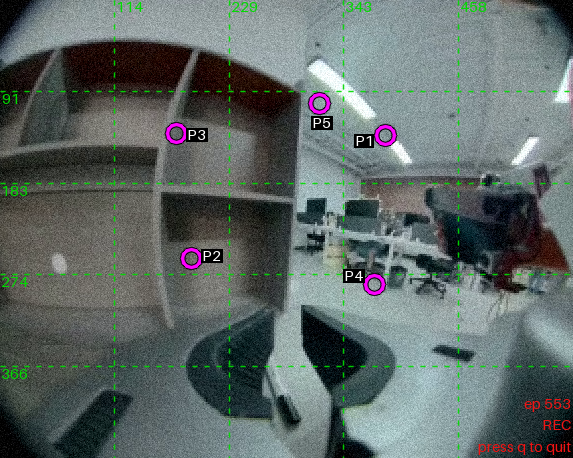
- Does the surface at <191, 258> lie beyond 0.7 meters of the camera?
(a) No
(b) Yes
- a
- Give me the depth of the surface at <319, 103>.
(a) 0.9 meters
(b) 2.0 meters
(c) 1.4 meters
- b
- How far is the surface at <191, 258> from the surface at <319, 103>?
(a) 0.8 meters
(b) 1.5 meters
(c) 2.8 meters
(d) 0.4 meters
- c
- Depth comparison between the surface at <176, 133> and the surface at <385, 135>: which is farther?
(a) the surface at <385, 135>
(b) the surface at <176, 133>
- a
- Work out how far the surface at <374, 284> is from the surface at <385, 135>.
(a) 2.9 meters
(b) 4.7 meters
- a
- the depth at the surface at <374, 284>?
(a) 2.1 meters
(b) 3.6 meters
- a
